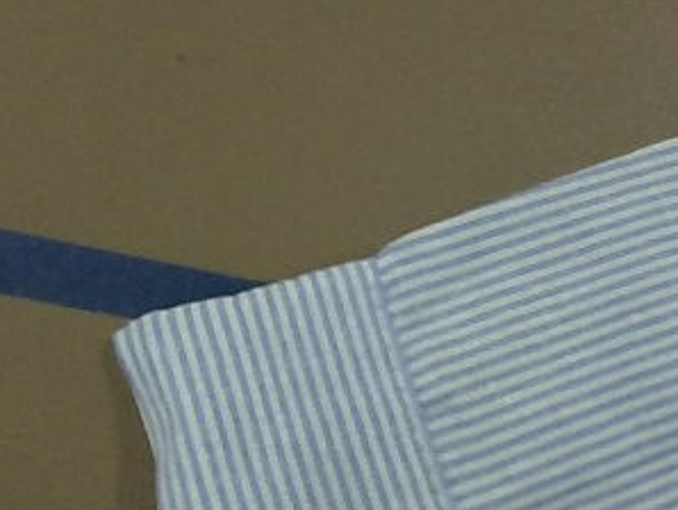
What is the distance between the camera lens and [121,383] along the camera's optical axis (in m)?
0.166

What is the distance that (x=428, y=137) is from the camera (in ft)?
0.597

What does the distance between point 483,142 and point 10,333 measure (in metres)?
0.084

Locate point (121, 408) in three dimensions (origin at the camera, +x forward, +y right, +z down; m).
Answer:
(0.165, -0.034, 0.024)

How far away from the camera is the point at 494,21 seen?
0.188m

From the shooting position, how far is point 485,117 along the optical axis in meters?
0.185

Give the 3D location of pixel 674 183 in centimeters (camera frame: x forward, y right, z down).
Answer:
(18.8, 6.0, -1.3)

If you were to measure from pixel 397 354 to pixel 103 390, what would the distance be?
47 mm

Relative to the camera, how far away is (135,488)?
16.3 centimetres

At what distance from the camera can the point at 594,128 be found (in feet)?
0.617

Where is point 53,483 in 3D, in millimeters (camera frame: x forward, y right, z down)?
(162, -43, 35)

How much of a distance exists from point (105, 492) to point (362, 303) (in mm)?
50

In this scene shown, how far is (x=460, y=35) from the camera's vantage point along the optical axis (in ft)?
0.611

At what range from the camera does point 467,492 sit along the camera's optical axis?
0.546ft

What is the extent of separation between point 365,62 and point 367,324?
0.045 m

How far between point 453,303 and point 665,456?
4.3 centimetres

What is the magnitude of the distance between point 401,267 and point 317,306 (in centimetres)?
1.6

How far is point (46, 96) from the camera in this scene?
0.562ft
